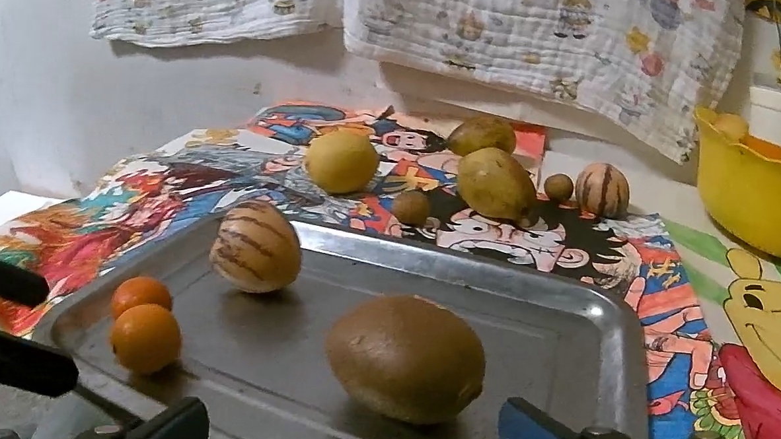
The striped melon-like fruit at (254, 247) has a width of 0.054 metres.
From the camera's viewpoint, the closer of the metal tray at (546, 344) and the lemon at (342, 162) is the metal tray.
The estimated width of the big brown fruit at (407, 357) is 0.064 metres.
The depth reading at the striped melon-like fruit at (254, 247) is 0.266 metres.
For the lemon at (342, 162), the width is 0.061 metres.
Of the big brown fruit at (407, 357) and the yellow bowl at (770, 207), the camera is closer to the big brown fruit.
